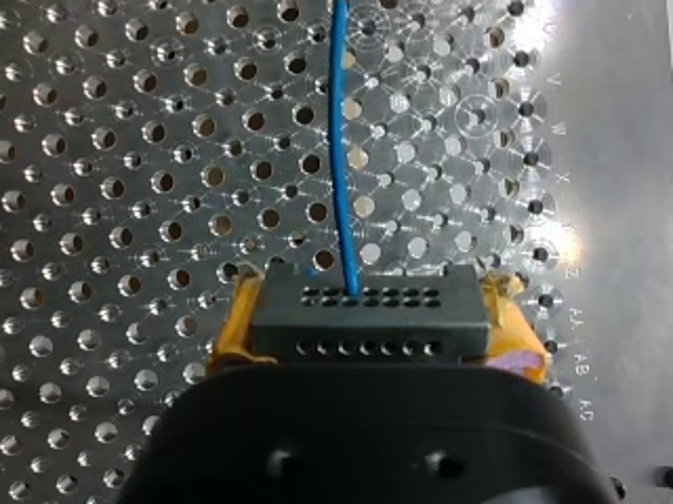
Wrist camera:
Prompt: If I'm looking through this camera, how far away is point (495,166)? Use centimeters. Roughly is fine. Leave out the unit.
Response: 27

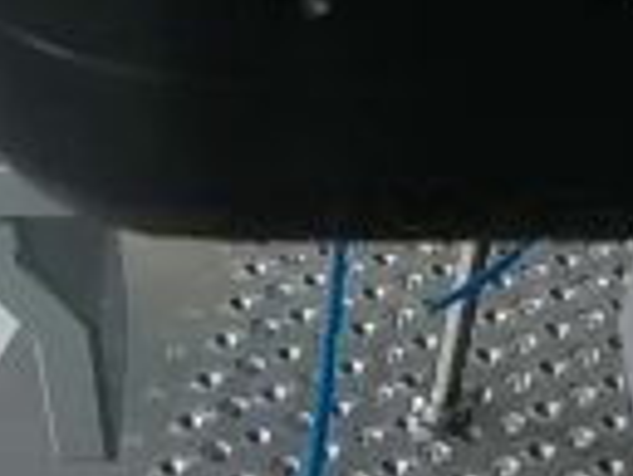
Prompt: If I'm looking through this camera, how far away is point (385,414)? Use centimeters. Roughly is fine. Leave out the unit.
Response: 44

